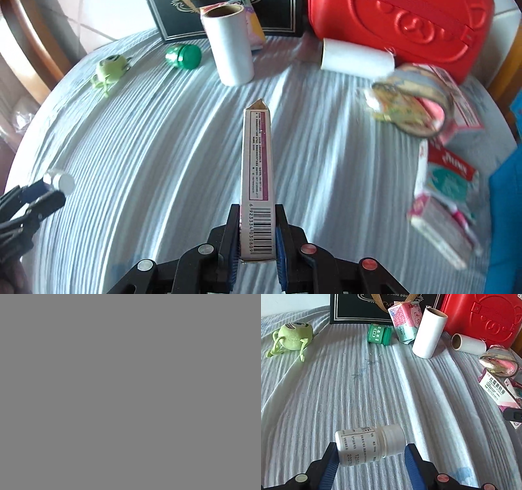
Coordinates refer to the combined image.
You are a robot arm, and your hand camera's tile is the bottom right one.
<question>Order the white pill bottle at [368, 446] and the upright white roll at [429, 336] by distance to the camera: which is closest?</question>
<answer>white pill bottle</answer>
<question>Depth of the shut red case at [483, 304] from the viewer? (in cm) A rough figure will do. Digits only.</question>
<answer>29</answer>
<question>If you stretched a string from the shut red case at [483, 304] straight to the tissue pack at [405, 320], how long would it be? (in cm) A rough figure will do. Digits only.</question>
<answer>23</answer>
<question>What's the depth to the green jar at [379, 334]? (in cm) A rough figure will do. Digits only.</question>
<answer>30</answer>
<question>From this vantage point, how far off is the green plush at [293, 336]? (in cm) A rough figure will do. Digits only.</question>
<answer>24</answer>
